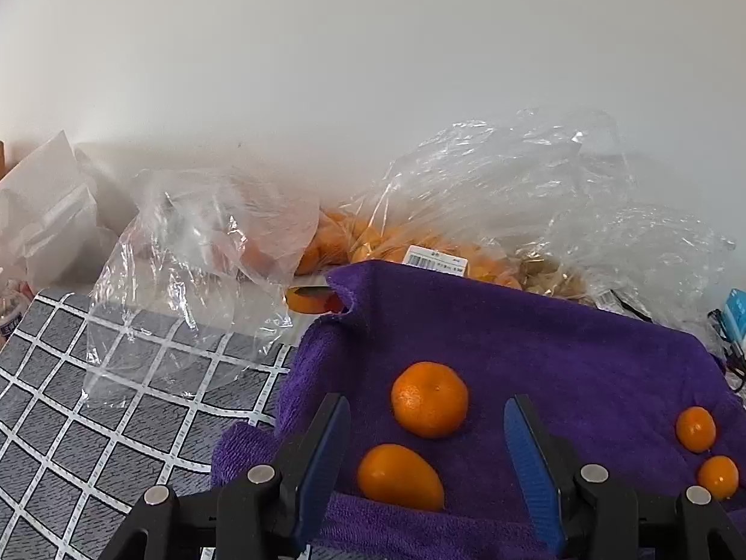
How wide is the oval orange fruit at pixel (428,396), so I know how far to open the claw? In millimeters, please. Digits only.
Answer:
41
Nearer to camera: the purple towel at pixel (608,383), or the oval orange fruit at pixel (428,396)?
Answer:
oval orange fruit
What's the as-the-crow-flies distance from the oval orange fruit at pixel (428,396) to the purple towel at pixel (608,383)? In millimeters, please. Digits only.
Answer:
167
